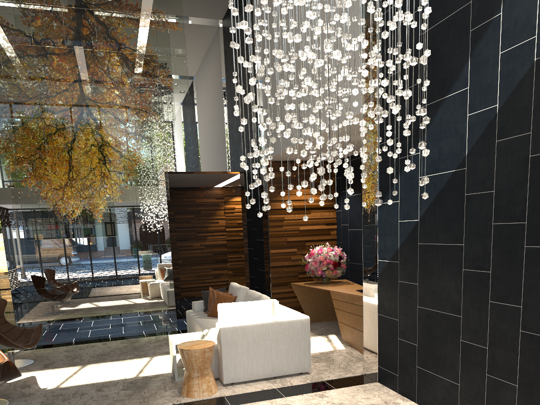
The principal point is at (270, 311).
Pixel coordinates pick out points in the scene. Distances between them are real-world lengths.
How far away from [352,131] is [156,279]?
4.74m

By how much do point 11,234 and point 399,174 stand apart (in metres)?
6.73

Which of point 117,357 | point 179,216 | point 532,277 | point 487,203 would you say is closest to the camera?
point 532,277

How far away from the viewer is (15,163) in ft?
22.6

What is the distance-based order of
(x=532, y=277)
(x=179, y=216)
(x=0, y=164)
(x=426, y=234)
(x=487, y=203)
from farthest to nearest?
(x=179, y=216) > (x=0, y=164) > (x=426, y=234) > (x=487, y=203) > (x=532, y=277)

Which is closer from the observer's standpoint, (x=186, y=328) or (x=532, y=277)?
(x=532, y=277)

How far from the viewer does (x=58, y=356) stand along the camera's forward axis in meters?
6.48

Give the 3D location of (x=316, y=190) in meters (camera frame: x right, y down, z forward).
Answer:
(0.30, -0.79, 2.96)

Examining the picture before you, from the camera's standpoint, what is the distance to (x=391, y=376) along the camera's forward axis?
15.1ft

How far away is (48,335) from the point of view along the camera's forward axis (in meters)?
8.02

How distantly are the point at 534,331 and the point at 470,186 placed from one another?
115cm

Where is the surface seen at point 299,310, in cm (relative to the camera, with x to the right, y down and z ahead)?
(53, -2, 824)

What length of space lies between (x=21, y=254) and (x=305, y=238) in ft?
16.3

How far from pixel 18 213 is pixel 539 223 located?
7.87 meters

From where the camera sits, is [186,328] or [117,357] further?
[186,328]

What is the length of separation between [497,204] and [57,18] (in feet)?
22.9

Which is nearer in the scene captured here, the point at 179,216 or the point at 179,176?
the point at 179,176

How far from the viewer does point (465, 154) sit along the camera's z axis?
3.35 meters

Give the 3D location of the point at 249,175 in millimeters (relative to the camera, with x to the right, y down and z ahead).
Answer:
(-383, -2572, 8575)

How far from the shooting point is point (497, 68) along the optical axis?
3.00 m

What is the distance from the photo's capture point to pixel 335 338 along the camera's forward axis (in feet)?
22.3

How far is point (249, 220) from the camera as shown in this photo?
29.1ft

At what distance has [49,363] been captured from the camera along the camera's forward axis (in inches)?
242
